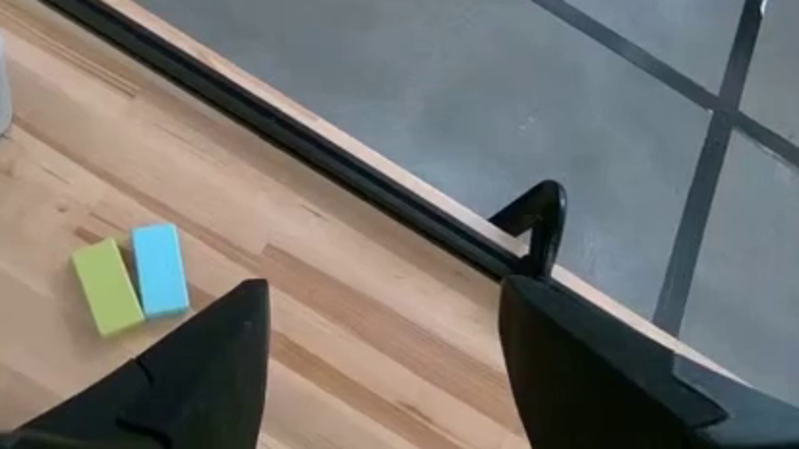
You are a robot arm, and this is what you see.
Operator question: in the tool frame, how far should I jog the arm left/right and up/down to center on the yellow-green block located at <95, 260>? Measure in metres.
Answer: left by 0.170 meters, down by 0.131 meters
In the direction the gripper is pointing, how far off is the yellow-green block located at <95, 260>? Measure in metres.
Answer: 0.280 meters
